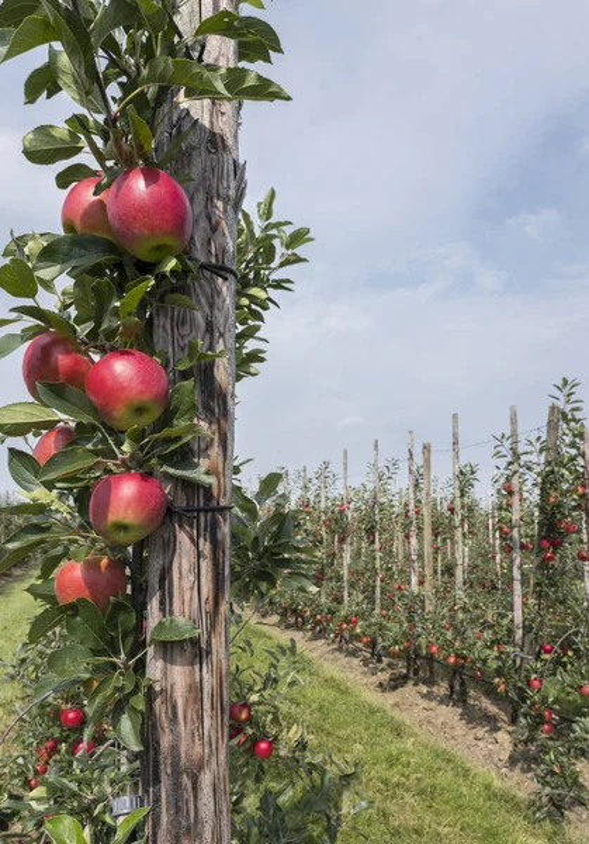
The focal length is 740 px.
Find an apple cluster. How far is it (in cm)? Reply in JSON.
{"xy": [115, 374], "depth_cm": 61.4}
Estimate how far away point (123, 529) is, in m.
0.619
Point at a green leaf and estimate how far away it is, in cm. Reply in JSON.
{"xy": [211, 80], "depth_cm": 60.1}
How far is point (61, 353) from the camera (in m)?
0.663
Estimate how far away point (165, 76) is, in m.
0.609
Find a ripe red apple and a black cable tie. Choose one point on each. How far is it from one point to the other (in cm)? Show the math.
Ripe red apple: at (149, 214), depth ≈ 61.9 cm
Black cable tie: at (200, 508), depth ≈ 66.1 cm
Gap in the image plane ≈ 25.4 cm
Depth gap = 66.1 - 61.9 = 4.2 cm
Straight-line distance = √(gap in the image plane² + depth gap²) = √(25.4² + 4.2²) = 25.7 cm
